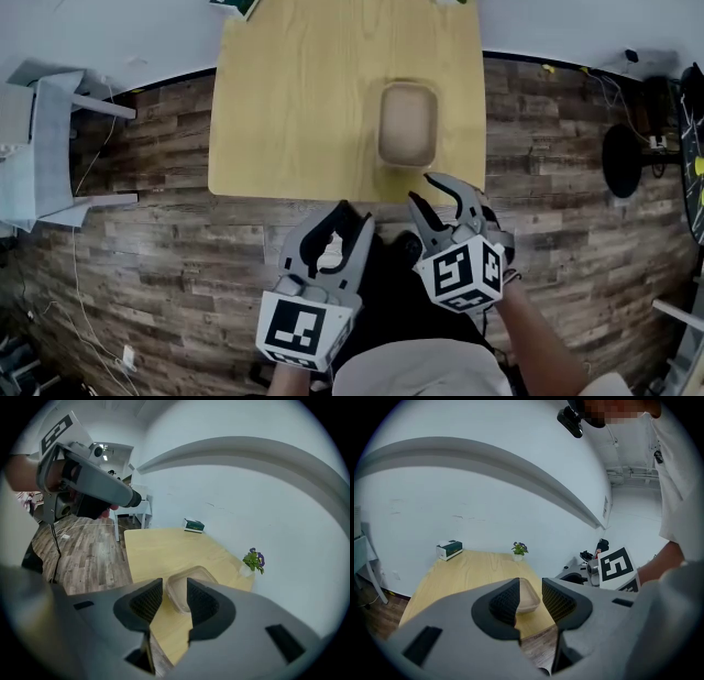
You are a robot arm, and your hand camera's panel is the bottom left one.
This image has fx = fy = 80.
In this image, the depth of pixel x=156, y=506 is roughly 52.0 inches.
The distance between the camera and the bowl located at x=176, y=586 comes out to 9.3 inches.
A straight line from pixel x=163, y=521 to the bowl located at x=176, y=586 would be 41.5 inches long.
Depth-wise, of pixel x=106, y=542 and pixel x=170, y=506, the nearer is pixel x=170, y=506.
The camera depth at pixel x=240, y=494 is 17.0 inches.
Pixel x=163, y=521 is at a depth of 47.0 inches.
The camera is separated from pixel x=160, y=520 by 49.5 inches.
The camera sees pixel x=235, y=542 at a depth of 20.1 inches.
